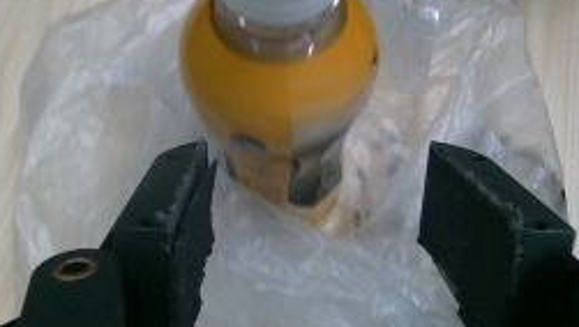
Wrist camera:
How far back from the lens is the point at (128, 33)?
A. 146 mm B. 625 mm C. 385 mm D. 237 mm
D. 237 mm
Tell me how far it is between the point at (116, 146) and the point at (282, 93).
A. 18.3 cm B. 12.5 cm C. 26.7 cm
B. 12.5 cm
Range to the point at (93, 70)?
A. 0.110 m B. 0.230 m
B. 0.230 m
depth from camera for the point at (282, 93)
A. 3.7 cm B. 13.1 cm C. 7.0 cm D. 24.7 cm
B. 13.1 cm
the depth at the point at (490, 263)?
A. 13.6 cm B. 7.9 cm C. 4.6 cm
B. 7.9 cm
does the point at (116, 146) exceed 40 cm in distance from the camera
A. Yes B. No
B. No
